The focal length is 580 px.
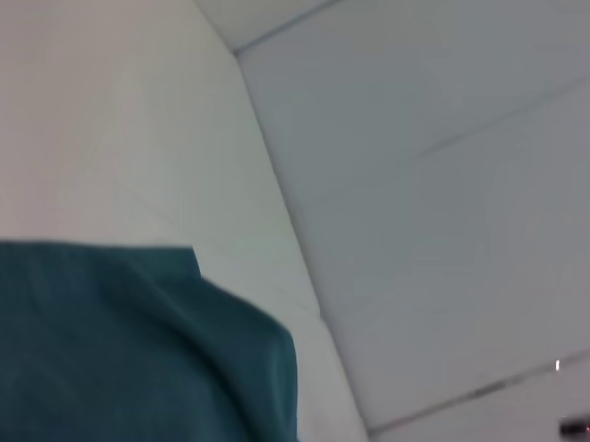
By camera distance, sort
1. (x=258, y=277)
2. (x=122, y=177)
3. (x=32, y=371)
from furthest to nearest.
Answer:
(x=258, y=277) → (x=122, y=177) → (x=32, y=371)

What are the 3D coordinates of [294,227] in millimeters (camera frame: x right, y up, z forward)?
(-2, -11, 973)

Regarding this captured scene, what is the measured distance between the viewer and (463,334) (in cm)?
81.0

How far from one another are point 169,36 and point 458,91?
18.17 inches

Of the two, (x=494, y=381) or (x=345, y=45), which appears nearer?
(x=494, y=381)

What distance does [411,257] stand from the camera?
87.7 centimetres

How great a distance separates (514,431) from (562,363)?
0.106 metres

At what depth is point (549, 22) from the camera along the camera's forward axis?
0.909 m

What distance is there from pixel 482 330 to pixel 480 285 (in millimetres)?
64

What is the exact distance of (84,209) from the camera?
38.6 centimetres

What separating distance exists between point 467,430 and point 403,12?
69.2cm

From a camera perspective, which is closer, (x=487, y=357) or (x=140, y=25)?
(x=140, y=25)

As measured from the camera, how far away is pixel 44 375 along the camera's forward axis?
28.2cm

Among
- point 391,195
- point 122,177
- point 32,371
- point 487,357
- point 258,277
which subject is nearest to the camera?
point 32,371

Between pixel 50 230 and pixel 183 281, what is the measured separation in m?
0.129

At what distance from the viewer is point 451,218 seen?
2.866 ft

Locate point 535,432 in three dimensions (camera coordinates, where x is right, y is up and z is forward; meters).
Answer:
(0.303, -0.267, 0.737)

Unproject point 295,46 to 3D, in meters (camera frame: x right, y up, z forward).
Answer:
(0.002, 0.330, 1.096)

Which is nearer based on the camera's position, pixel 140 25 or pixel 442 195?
pixel 140 25

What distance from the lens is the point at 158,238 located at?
47.1 centimetres

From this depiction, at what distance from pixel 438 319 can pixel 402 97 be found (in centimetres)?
37.8

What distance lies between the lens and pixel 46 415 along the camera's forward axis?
273 millimetres

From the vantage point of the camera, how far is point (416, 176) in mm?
919
